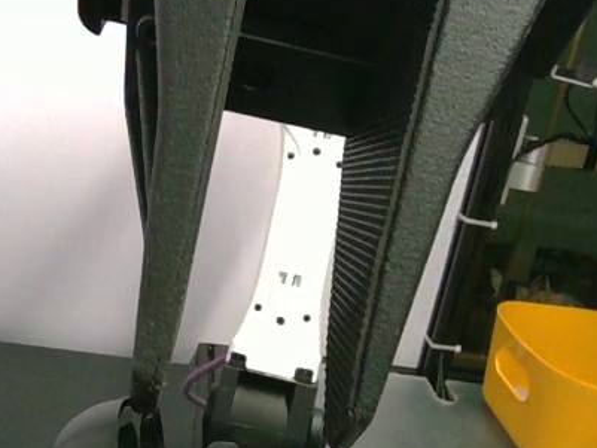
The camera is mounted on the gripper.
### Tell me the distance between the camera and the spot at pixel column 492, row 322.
79.9 centimeters.

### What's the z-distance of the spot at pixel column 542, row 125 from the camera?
Somewhere near 75.2 centimeters.

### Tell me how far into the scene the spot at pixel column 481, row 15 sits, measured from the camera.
I'd estimate 8.5 centimeters.

